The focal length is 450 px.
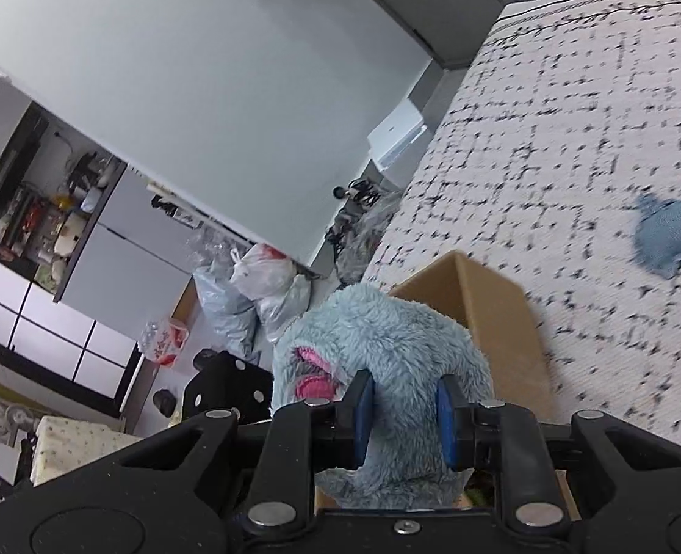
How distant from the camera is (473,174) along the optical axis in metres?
0.460

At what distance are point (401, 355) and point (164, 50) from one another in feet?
4.452

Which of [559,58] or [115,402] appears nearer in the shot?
[559,58]

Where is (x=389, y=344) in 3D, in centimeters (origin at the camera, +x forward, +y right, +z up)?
(13.6, 1.5, -2.0)

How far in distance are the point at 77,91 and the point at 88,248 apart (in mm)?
1328

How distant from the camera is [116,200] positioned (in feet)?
7.323

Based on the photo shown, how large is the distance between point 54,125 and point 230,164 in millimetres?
1895

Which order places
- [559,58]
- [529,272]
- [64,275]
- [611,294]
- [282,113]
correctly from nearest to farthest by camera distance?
[611,294] → [529,272] → [559,58] → [282,113] → [64,275]

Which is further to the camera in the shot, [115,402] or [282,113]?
[115,402]

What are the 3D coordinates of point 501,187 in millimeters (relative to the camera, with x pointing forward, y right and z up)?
(422, 157, 88)

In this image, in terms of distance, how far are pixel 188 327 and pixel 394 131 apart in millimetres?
1639

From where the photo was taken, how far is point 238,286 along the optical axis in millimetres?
1468

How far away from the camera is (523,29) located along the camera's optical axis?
0.491 m

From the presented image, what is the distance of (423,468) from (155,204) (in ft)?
5.438

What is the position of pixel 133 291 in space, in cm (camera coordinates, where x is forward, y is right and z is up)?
(237.9, -117.1, -8.2)

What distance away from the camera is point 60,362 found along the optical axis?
264.0cm

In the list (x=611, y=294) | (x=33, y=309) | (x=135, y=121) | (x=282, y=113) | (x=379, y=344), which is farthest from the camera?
(x=33, y=309)

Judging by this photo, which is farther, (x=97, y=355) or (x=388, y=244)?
(x=97, y=355)

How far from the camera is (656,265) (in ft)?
0.842

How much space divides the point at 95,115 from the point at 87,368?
2191mm

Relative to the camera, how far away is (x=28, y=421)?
7.481ft

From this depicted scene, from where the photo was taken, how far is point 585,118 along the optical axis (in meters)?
0.363

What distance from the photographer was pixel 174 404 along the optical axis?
2.159m
